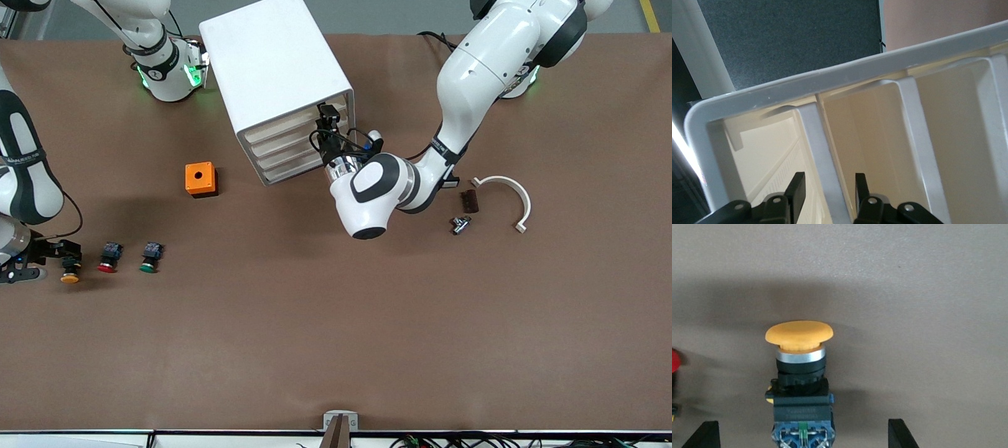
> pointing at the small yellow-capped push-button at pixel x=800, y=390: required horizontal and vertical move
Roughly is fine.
2 mm left, 18 mm up
